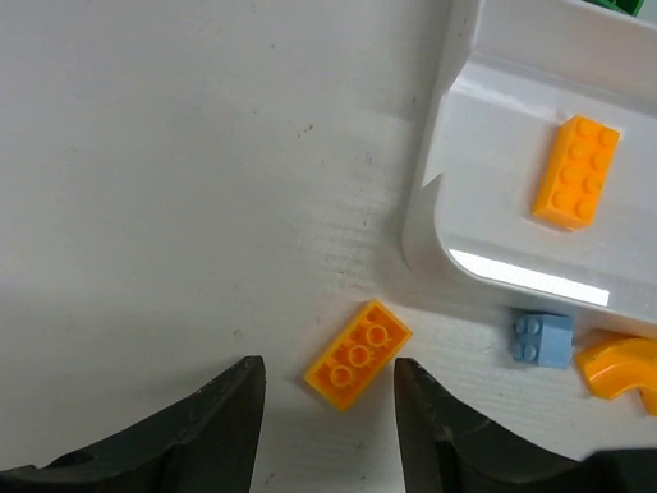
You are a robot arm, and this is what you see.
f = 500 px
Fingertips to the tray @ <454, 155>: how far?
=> I estimate 78 mm.
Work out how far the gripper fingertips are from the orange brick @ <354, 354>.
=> Distance is 7 mm.
